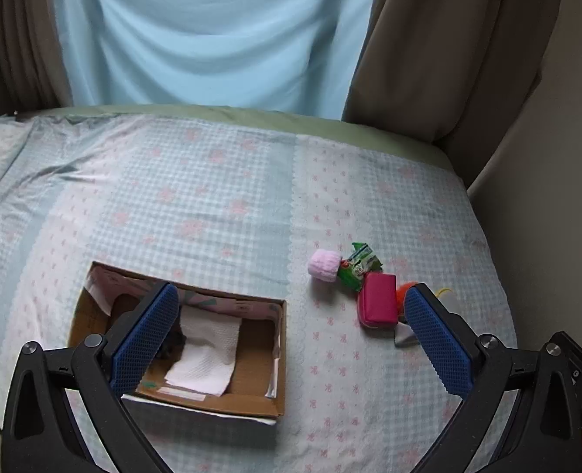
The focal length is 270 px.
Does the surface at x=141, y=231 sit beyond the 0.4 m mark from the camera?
yep
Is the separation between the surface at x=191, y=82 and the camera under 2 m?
yep
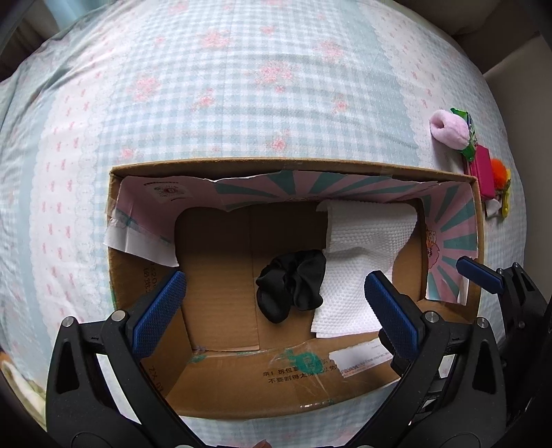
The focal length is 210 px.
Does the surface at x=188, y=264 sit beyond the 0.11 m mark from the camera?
yep
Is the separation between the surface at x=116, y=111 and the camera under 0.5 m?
yep
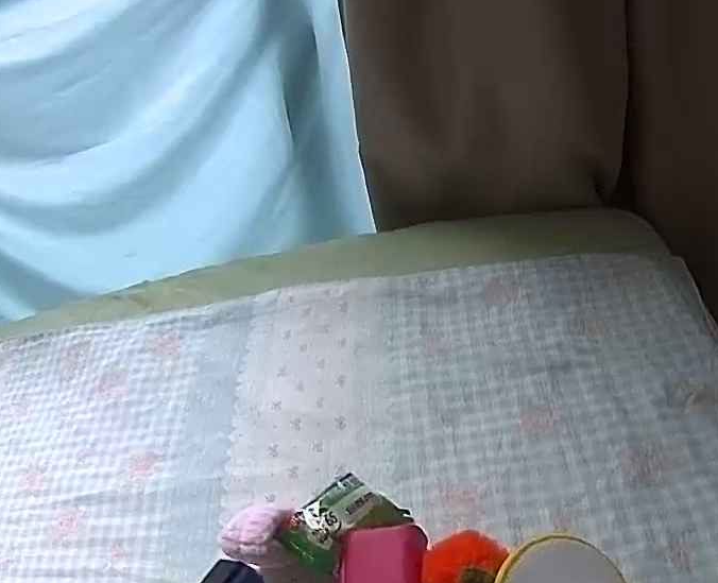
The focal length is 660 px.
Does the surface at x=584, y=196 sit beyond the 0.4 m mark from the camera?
yep
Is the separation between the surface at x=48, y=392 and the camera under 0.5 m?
nope
